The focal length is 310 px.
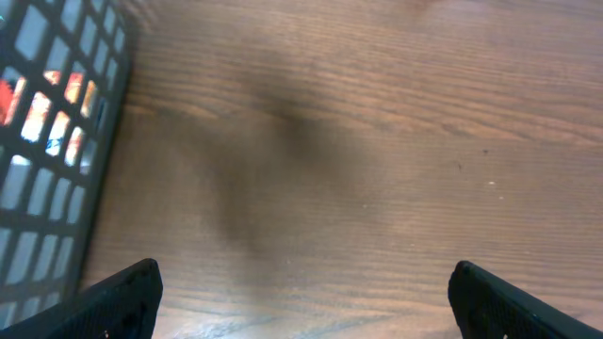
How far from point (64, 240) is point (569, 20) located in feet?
2.04

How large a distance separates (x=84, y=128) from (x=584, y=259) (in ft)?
1.55

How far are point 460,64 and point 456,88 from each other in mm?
35

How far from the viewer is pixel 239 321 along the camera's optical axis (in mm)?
254

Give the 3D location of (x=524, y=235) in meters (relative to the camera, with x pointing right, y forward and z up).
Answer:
(0.226, 0.311, -0.068)

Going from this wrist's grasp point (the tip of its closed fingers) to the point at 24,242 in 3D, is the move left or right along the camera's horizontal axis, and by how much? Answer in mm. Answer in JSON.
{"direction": "left", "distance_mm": 152}

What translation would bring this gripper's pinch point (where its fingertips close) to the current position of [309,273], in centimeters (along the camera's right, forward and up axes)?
(0.6, 17.7, -5.8)

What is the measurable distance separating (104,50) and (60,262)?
155 millimetres

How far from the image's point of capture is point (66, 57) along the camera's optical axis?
7.17 inches

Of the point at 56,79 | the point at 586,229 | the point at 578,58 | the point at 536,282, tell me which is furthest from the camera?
the point at 578,58

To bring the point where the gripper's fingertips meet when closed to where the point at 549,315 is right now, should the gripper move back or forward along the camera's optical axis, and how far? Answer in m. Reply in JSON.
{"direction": "back", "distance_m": 0.033}

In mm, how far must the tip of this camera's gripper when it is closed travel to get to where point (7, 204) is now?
157

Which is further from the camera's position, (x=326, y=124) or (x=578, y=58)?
(x=578, y=58)

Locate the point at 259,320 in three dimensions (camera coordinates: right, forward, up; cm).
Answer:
(-3.7, 25.6, -12.7)

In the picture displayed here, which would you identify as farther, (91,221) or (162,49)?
(162,49)

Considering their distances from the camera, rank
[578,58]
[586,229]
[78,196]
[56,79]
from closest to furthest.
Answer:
[56,79], [78,196], [586,229], [578,58]

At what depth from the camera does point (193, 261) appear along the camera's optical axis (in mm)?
262

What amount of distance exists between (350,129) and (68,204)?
0.810 ft

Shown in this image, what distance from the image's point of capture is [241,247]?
0.27 m

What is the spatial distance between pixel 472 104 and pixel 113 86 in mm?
367

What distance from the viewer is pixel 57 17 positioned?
0.17 meters

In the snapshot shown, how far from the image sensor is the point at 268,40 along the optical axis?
0.34 m

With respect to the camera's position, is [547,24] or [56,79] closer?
[56,79]

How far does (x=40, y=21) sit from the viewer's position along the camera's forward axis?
0.517ft

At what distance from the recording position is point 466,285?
8.7 cm

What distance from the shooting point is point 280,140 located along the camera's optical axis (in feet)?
1.00

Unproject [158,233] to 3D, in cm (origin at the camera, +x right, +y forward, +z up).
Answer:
(-12.6, 26.5, -5.5)
